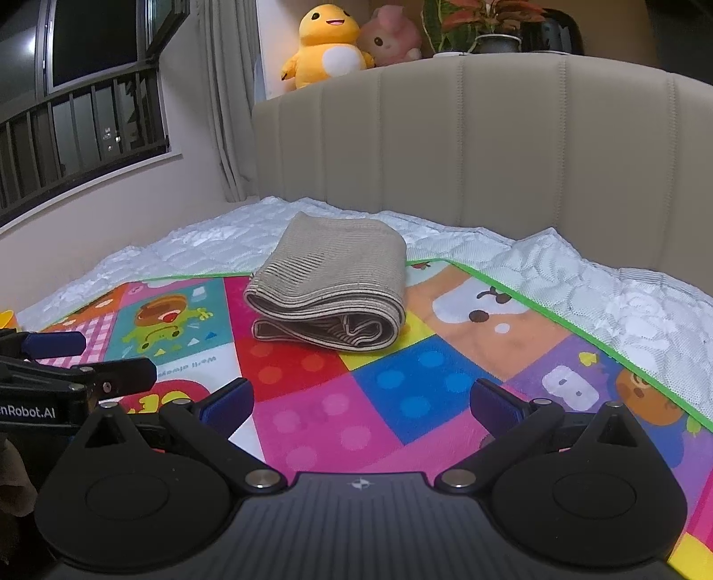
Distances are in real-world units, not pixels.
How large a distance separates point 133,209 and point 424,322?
1679 mm

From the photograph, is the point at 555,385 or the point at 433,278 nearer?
the point at 555,385

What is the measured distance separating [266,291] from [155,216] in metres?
1.581

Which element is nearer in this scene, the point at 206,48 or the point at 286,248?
the point at 286,248

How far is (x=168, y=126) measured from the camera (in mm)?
1380

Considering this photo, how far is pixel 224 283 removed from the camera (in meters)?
0.477

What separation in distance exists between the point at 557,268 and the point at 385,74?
19.62 inches

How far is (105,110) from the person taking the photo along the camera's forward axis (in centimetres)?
117.6

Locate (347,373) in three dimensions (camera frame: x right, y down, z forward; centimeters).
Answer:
(-0.9, 6.4, 29.6)

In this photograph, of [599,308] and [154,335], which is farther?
[154,335]

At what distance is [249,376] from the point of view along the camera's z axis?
0.295 meters

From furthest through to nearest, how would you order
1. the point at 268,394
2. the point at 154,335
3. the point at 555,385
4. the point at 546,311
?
the point at 154,335
the point at 546,311
the point at 268,394
the point at 555,385

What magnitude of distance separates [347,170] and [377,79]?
0.225 metres

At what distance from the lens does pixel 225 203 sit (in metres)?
1.719

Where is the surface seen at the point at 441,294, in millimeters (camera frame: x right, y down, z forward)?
(97, -9, 381)

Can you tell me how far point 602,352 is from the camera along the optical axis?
9.81 inches

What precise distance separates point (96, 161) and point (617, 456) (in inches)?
78.91

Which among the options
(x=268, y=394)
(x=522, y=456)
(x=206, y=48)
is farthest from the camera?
(x=206, y=48)

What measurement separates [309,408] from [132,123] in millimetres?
1891

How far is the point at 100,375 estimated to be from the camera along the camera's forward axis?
0.111 meters

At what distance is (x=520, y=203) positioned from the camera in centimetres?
48.5

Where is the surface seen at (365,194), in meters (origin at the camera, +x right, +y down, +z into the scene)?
(0.017, -0.240, 0.716)

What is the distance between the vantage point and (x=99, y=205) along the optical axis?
1.246 m
